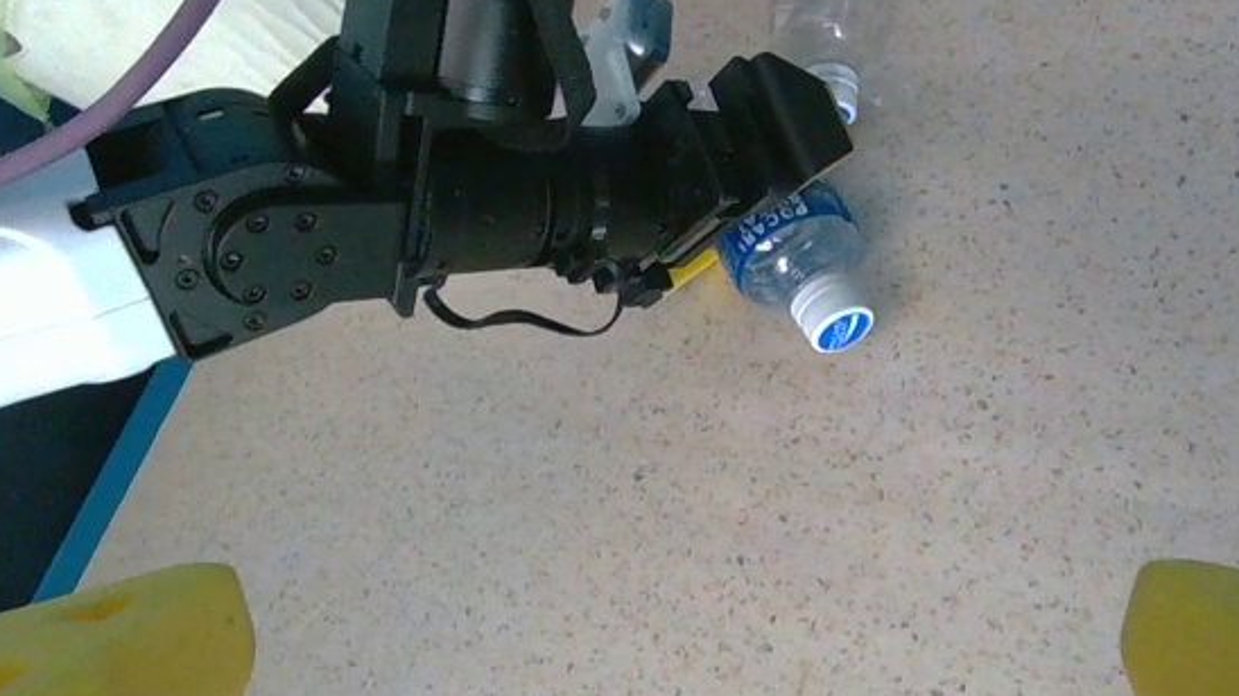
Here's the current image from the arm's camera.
The cap located at (x=830, y=312) is approximately 28 millimetres in width.
The distance from the camera to the bottle located at (x=790, y=256) is 384 millimetres.
